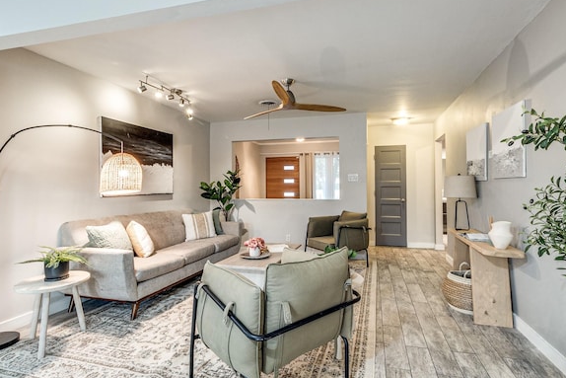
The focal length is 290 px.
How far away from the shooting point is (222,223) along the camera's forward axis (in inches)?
199

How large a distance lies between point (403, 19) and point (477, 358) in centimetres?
258

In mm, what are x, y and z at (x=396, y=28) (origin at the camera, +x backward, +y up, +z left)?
(-2397, 1303, -927)

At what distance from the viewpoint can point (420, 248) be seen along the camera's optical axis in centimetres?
584

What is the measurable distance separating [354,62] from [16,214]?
3515 millimetres

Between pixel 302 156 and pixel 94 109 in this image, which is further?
pixel 302 156

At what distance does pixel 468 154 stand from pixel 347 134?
2106 mm

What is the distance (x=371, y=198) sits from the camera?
622 cm

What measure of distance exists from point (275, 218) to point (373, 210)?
2133 millimetres

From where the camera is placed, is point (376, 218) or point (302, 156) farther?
point (302, 156)

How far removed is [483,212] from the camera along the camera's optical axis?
3227 mm

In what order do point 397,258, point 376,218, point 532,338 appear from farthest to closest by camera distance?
point 376,218 → point 397,258 → point 532,338

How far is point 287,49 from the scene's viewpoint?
2780 millimetres

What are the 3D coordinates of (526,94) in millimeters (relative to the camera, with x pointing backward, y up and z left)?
(-2351, 768, -1975)

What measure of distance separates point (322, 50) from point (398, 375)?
2715mm

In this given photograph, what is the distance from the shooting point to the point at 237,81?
3.62 metres

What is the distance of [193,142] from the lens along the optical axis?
17.9 feet

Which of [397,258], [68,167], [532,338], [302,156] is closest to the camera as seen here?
[532,338]

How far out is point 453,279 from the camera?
116 inches

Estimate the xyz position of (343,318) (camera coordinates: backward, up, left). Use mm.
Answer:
(-1832, -817, -385)

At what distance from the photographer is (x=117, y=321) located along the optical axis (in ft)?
9.17

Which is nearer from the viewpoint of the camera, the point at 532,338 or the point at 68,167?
the point at 532,338

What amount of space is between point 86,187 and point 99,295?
4.17 ft
